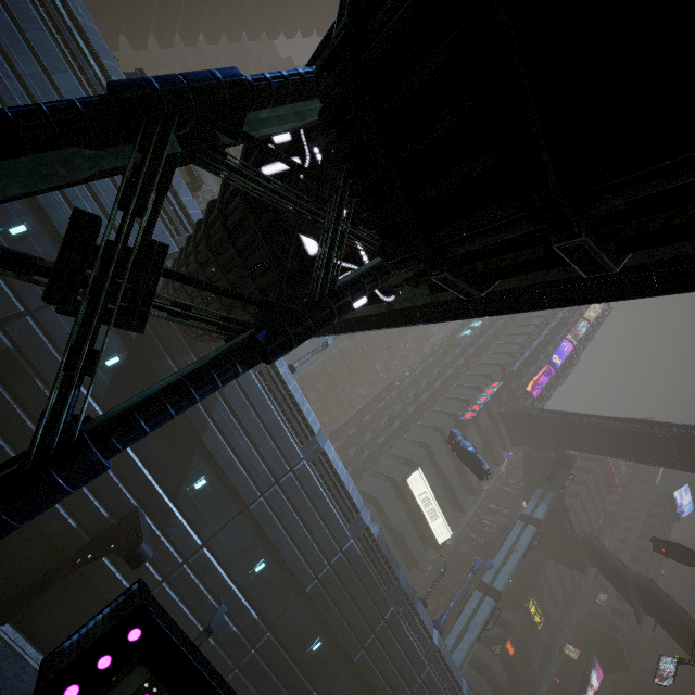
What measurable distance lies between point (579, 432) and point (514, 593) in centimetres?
2662

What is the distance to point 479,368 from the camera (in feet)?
168

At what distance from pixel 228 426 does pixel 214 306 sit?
8.42 m

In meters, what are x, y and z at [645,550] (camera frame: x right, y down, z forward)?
(60.85, 41.34, 70.94)

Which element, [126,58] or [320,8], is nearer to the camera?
[320,8]

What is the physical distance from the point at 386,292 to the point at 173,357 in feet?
40.1

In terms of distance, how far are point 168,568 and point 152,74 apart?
2716 inches

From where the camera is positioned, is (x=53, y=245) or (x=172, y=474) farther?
(x=172, y=474)

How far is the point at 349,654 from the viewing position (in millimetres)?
20047

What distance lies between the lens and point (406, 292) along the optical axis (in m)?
7.07

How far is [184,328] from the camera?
15602 millimetres

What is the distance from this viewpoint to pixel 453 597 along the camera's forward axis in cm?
4512

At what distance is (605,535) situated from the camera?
229 feet

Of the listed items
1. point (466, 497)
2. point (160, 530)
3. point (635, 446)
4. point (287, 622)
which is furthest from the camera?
point (466, 497)

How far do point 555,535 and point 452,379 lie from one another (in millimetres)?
25170

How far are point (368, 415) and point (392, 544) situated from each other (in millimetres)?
16445

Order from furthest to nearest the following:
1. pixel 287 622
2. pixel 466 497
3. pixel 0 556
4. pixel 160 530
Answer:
1. pixel 466 497
2. pixel 287 622
3. pixel 160 530
4. pixel 0 556

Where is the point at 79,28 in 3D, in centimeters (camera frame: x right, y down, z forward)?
(-1104, -1314, 1433)

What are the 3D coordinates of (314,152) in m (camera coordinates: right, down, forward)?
(-0.56, -3.32, 5.91)

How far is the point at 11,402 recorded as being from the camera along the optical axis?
12453 mm

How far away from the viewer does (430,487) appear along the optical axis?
40.1m

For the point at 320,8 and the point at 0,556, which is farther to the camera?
the point at 320,8

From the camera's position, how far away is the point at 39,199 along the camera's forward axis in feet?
42.9
